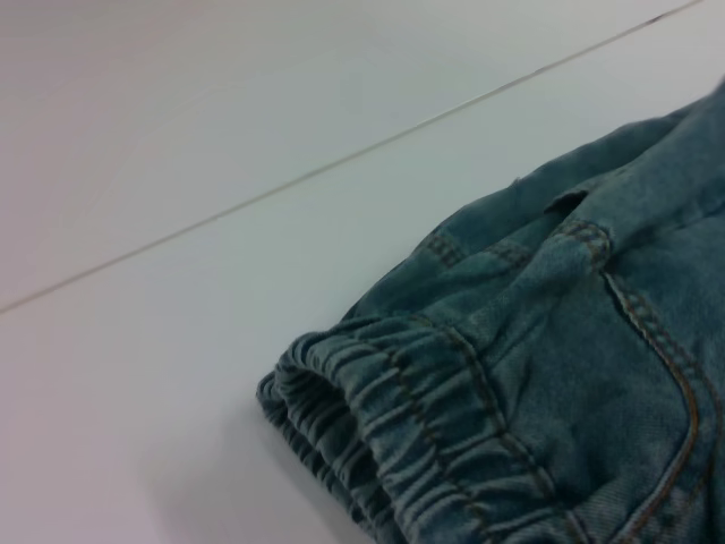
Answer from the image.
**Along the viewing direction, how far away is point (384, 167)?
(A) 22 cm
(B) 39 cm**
(B) 39 cm

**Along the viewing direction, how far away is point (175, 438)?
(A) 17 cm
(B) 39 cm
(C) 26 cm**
(C) 26 cm

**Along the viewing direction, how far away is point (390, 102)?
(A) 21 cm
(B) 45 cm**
(B) 45 cm

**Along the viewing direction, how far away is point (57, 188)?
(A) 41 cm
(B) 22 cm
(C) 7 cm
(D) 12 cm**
(A) 41 cm

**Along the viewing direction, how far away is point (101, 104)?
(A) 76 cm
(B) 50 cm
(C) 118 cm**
(B) 50 cm

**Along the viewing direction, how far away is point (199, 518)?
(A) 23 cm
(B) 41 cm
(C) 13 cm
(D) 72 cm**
(A) 23 cm

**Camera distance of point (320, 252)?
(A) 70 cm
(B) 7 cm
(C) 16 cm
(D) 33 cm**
(D) 33 cm

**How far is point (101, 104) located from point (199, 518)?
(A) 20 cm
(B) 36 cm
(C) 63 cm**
(B) 36 cm

